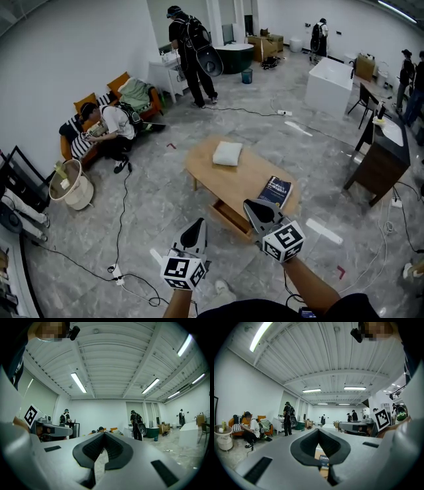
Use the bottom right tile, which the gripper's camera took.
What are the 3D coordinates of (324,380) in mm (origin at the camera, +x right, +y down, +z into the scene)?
(276, -1207, 2327)

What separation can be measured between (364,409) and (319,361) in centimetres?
583.8

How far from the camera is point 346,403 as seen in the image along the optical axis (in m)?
4.553

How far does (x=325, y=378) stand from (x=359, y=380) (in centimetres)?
169.6

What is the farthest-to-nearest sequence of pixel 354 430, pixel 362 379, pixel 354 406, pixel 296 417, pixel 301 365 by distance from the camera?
pixel 354 406, pixel 296 417, pixel 362 379, pixel 301 365, pixel 354 430

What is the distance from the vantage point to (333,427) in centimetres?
256.2

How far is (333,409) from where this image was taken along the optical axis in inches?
188.71

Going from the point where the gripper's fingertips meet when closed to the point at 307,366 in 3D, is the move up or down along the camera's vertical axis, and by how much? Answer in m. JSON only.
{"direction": "up", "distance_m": 1.487}

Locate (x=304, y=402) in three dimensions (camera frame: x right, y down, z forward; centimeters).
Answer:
(-149.6, -21.1, 497.5)

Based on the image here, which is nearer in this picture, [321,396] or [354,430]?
[354,430]

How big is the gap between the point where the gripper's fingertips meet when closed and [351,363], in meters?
2.143

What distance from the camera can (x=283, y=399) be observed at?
2802mm

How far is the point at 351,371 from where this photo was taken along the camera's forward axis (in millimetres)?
1389

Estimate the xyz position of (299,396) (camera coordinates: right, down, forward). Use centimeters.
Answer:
(-169.0, -71.7, 426.2)

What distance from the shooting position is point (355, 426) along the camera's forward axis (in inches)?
5.62

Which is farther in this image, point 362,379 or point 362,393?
point 362,393

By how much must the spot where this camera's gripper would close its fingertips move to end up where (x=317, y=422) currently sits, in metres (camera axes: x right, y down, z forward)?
(-0.185, 1.802, 4.801)

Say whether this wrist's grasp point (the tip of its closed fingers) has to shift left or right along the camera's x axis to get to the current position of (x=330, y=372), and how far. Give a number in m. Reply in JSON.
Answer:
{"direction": "right", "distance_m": 0.439}

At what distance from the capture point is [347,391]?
9.947 feet

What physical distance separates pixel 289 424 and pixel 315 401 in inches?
134.90

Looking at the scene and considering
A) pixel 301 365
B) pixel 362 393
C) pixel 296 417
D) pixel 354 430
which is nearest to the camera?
pixel 354 430

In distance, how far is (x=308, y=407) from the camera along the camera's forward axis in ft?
17.301

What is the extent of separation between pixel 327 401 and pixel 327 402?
0.065 metres

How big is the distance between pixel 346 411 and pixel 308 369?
469.7cm

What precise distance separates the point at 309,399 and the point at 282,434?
3.823 metres

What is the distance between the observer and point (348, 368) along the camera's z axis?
4.709ft

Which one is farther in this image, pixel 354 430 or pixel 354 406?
pixel 354 406
